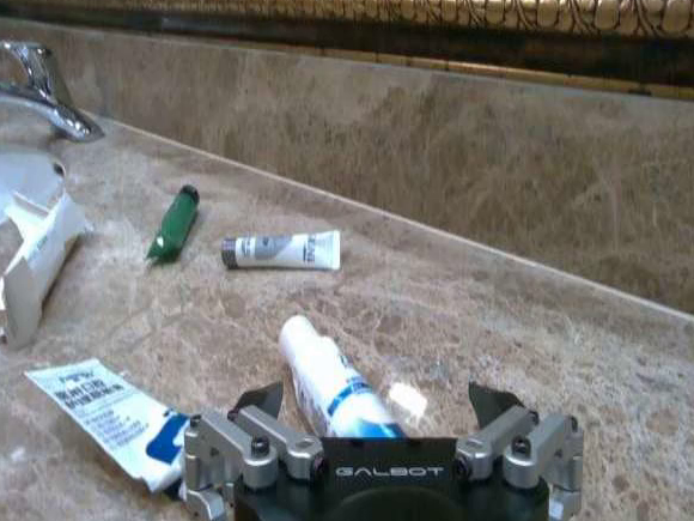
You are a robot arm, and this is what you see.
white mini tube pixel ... <280, 252>
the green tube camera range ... 423 millimetres
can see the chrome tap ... yes
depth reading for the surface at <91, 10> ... 684 millimetres
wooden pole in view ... no
